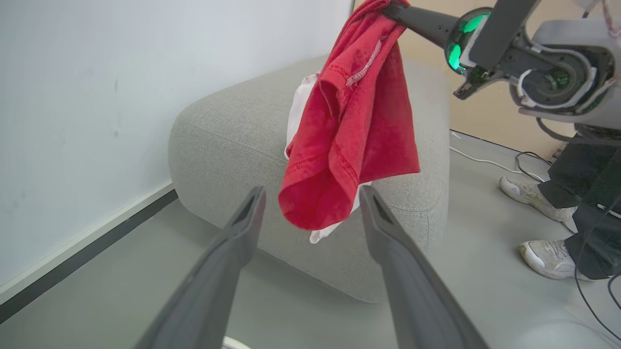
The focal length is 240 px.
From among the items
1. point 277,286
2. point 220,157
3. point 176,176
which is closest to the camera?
point 220,157

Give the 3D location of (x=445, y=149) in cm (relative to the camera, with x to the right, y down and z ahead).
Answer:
(28.3, -7.7, 49.7)

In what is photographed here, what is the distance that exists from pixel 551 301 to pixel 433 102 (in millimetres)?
638

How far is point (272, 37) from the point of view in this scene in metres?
0.792

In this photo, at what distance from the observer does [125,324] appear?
426mm

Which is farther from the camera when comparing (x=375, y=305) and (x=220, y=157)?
(x=375, y=305)

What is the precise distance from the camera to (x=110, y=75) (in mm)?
417

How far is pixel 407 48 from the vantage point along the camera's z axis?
1.163 meters

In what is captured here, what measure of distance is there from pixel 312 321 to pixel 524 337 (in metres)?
0.506

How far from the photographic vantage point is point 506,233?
0.769 metres

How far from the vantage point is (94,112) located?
41.5 cm

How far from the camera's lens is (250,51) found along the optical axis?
724 mm

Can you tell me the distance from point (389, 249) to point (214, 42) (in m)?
0.704

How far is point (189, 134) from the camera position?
0.425 meters

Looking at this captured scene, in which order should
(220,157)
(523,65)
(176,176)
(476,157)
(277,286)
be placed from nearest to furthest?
(523,65) < (220,157) < (176,176) < (277,286) < (476,157)

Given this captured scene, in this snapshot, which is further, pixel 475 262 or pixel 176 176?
pixel 475 262

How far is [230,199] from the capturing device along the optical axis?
43.3 centimetres

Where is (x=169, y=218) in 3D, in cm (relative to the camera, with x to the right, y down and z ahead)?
(-38.7, 9.0, 62.1)

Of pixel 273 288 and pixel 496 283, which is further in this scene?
pixel 496 283

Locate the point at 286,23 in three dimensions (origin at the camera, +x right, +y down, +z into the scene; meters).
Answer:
(-0.095, -0.587, 0.833)

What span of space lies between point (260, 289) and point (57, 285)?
41.9cm

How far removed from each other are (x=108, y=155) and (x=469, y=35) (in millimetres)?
624

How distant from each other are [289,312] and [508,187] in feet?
3.183
